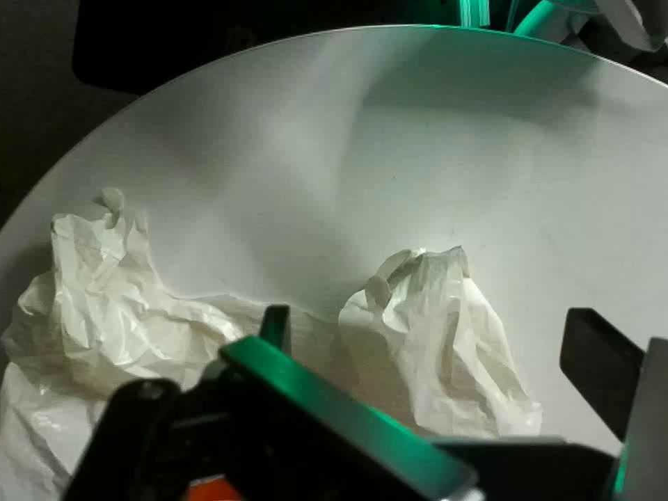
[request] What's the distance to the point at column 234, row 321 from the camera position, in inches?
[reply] 17.8
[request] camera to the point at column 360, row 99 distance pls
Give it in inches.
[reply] 16.7
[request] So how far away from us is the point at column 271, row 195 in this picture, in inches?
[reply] 17.5
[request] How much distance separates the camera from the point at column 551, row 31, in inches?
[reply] 17.0
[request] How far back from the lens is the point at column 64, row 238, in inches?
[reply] 16.8
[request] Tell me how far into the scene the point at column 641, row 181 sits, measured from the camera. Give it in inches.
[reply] 15.4
